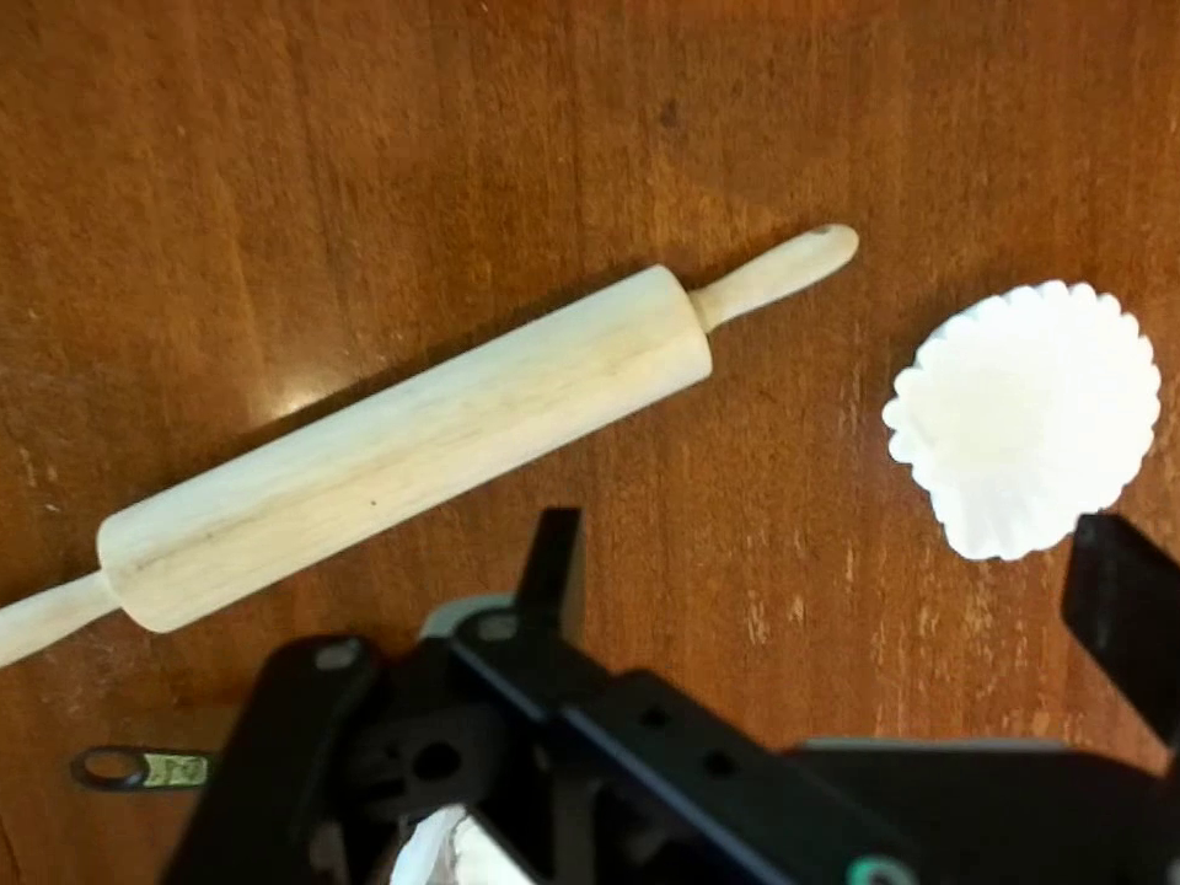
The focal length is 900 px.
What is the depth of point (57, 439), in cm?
40.3
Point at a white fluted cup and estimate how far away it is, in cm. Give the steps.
Location: (1028, 418)
Opposite edges: (919, 486), (1147, 337)
Size in pixels = sqrt((1147 - 919)**2 + (486 - 337)**2) = 272 px
True size ~ 13.8 cm
Depth = focal length * true size / size in pixels = 900 * 13.8 / 272 = 45.7 cm
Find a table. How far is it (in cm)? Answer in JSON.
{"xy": [718, 111], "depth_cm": 42.9}
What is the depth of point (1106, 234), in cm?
49.2
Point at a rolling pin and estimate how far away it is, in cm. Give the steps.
Location: (405, 448)
Opposite edges: (366, 397), (420, 513)
Size in pixels = sqrt((420 - 366)**2 + (513 - 397)**2) = 128 px
True size ~ 5.6 cm
Depth = focal length * true size / size in pixels = 900 * 5.6 / 128 = 39.4 cm
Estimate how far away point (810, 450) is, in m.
0.49
